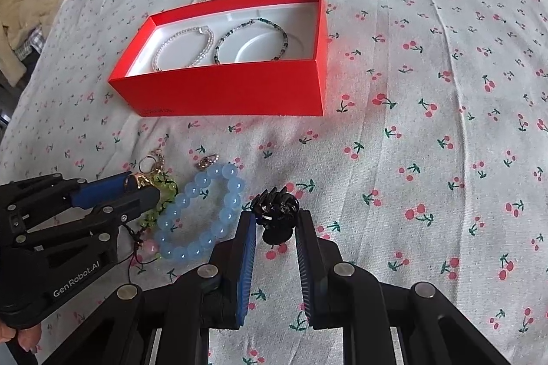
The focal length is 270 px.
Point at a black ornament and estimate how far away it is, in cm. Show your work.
Position in the image: (274, 208)
Opposite edges: (268, 190), (288, 239)
Size in pixels = sqrt((288 - 268)^2 + (239 - 190)^2) = 53 px
True size ≈ 2.6 cm
Depth = focal length * true size / size in pixels = 270 * 2.6 / 53 = 13.2 cm
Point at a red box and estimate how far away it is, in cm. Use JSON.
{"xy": [283, 86], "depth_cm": 17.5}
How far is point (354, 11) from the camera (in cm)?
23.7
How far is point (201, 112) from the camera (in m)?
0.22
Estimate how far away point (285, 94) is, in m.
0.18
